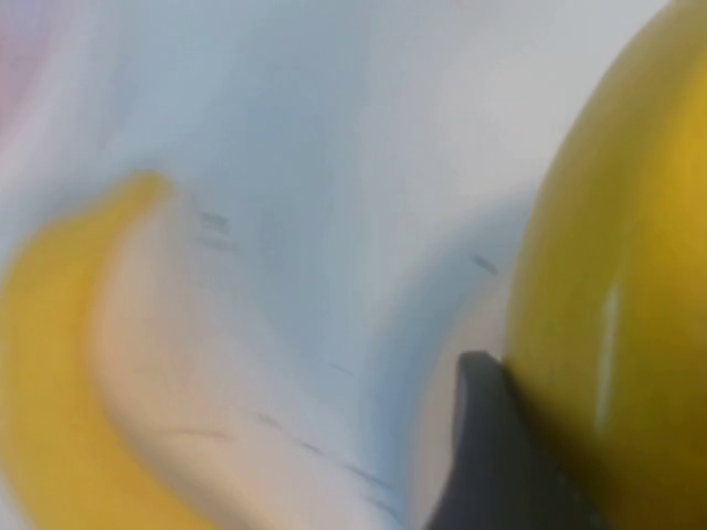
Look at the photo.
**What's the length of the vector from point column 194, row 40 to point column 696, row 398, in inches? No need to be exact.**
~10 in

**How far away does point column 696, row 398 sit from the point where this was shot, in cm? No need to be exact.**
7 cm, roughly.

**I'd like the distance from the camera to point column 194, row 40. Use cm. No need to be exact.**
I'd estimate 27 cm.

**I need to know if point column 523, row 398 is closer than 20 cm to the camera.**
Yep

